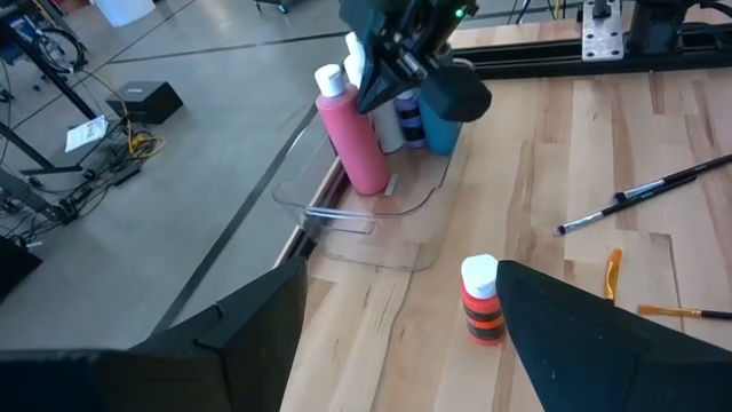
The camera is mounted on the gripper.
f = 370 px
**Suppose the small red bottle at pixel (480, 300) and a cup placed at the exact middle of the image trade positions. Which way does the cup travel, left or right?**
right

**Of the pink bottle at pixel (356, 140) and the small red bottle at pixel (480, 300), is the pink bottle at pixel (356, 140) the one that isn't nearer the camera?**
yes

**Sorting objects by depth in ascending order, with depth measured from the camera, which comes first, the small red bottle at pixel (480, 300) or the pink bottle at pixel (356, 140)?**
the small red bottle

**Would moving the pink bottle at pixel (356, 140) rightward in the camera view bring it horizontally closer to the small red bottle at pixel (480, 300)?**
yes

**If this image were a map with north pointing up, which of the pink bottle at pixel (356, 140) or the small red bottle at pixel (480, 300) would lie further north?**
the pink bottle

